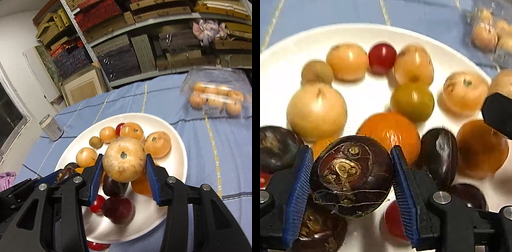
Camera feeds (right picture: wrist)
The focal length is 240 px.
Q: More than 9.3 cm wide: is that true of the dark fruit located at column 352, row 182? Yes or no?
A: No.
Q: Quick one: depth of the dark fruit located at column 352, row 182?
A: 10.1 cm.
